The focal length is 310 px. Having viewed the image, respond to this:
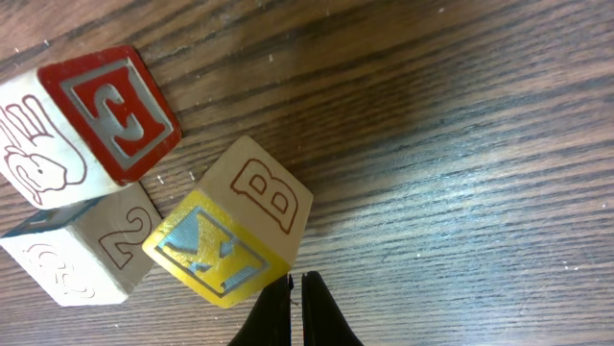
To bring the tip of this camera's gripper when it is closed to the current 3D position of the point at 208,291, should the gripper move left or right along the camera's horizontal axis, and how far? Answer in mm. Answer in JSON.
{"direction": "left", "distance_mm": 25}

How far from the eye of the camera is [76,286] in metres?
0.10

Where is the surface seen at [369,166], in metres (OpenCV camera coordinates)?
(0.019, -0.001, 0.091)

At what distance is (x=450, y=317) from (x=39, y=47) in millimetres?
163

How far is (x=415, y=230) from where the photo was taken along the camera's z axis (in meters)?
0.10

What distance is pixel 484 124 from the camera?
0.257ft

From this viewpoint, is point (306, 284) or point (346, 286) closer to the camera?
point (306, 284)

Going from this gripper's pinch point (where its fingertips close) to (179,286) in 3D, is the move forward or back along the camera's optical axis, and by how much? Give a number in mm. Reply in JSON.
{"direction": "forward", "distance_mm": 43}

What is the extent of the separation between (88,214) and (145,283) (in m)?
0.07

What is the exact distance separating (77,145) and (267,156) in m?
0.05

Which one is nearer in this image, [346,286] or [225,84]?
[225,84]

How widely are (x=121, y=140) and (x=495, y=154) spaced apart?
95 millimetres

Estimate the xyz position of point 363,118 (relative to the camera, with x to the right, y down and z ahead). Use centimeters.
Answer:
(1.6, -1.4, 8.4)

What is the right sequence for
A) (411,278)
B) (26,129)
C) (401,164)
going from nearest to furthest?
(26,129), (401,164), (411,278)

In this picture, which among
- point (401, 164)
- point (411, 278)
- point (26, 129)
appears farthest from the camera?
point (411, 278)

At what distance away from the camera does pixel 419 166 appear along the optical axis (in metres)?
0.09

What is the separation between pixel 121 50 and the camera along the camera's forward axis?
8.1 cm

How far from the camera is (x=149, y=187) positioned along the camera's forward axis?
11.1 cm

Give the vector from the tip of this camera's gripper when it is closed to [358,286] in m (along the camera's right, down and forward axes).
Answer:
(0.020, 0.008, 0.021)

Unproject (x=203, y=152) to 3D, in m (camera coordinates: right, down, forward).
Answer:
(-0.032, -0.006, 0.099)

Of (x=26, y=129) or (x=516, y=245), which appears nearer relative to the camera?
(x=26, y=129)

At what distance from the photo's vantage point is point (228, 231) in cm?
7.1

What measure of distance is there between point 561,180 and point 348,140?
0.187 feet

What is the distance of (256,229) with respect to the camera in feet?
0.24

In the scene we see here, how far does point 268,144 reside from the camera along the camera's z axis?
93mm

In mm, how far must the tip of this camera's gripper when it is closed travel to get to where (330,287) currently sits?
28

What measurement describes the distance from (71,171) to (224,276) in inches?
1.71
